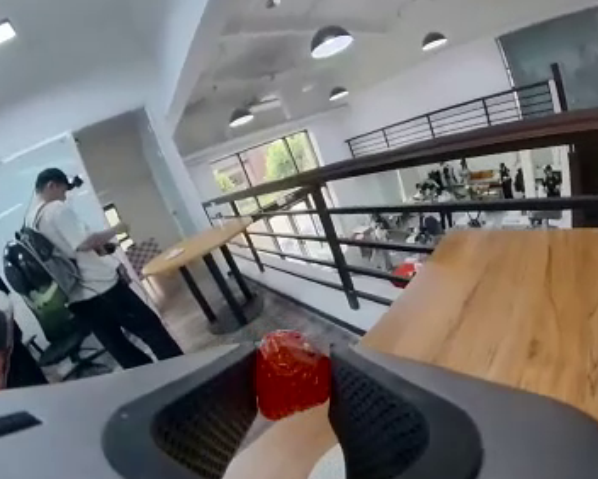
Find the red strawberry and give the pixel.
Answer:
[291,374]

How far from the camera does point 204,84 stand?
4.795 metres

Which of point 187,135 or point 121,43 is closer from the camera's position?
point 121,43

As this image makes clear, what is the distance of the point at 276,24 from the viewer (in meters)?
3.593

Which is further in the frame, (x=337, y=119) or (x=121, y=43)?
(x=337, y=119)

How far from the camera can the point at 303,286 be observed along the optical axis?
83.00 inches

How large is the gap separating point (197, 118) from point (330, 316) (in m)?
5.742

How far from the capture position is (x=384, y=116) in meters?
6.635

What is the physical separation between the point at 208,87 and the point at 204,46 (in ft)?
14.038

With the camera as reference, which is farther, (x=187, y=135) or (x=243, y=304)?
(x=187, y=135)

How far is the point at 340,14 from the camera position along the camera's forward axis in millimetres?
3806

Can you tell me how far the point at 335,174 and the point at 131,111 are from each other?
2681 mm

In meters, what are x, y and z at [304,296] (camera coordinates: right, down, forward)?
(0.046, 0.440, 1.960)

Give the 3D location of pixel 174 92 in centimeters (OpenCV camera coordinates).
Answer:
(-119.6, -140.8, 210.1)

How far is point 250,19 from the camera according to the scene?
320.9cm

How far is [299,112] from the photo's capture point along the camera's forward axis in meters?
6.421

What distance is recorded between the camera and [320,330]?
5.386ft
